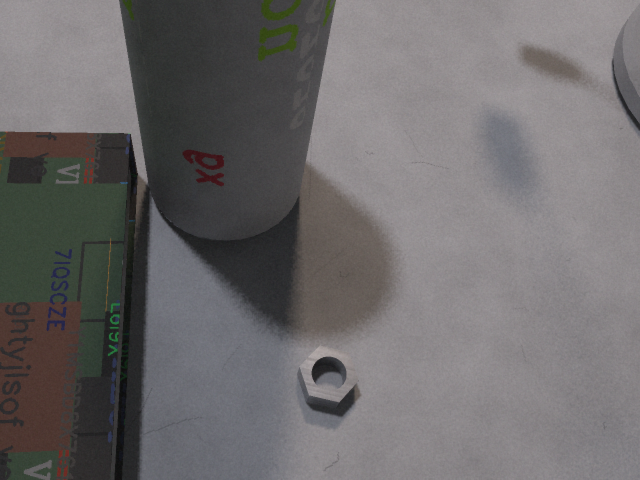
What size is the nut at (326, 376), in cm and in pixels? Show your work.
True size ≈ 1.8 cm
Opposite edges: (298, 370), (356, 384)
Apparent size = sqrt((356 - 298)^2 + (384 - 370)^2) = 60 px
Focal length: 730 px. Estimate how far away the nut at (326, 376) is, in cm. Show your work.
Depth = focal length * true size / apparent size = 730 * 1.8 / 60 = 21.9 cm
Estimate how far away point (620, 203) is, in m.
0.274
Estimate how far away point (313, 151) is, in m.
0.268
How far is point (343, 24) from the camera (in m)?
0.299
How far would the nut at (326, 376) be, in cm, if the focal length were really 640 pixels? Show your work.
Depth = focal length * true size / apparent size = 640 * 1.8 / 60 = 19.2 cm
